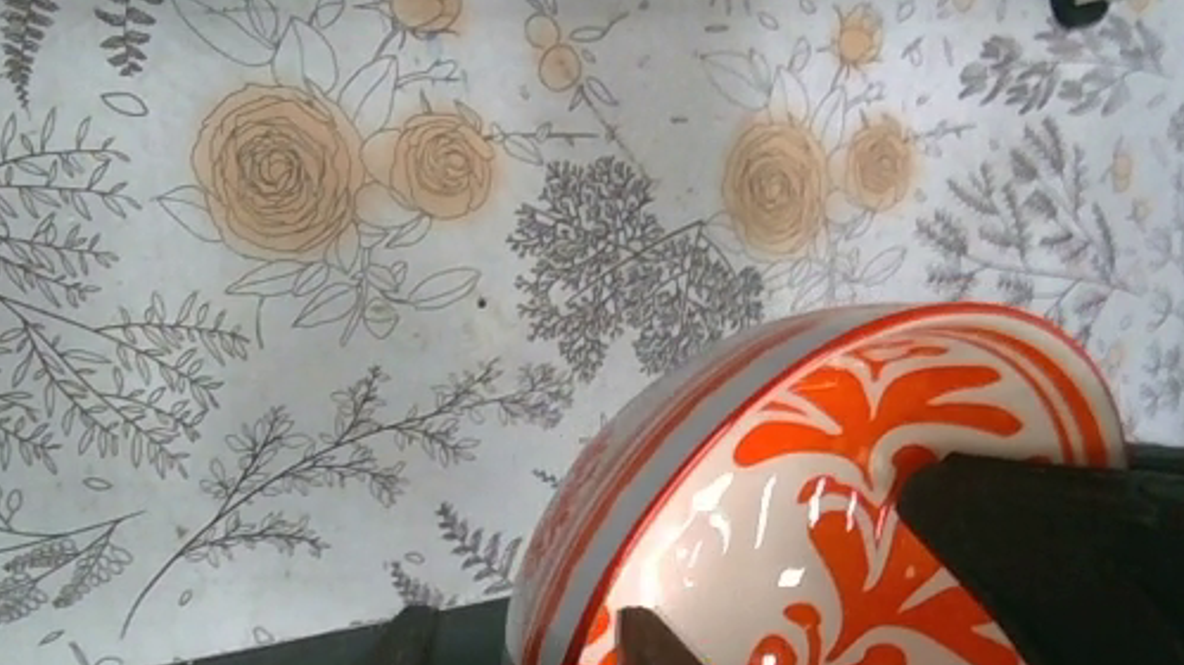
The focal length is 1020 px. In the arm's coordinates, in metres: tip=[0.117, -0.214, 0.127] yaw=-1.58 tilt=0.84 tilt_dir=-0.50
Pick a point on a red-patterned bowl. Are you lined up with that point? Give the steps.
Red-patterned bowl: pixel (720, 521)
Going straight down, the gripper lands at: (315, 492)
Error right in the image ≈ 0.044 m
Error up in the image ≈ 0.007 m, ignoring height (the point only appears below the landing spot because of the viewpoint)
Image right, in the arm's axes = (cos(yaw), sin(yaw)) = (cos(-1.58), sin(-1.58)) = (-0.009, -1.000)
Image up, in the arm's axes = (-sin(yaw), cos(yaw)) = (1.000, -0.009)
Move = error right · image right + error up · image up = 0.044 · (-0.009, -1.000) + 0.007 · (1.000, -0.009) = (0.007, -0.044) m
Target = tip + move = (0.117, -0.214) + (0.007, -0.044) = (0.124, -0.258) m
Length of the move = √(0.007² + (-0.044)²) = 0.045 m
Lined up (within 0.02 m)? 0.045 ≥ 0.02, so no
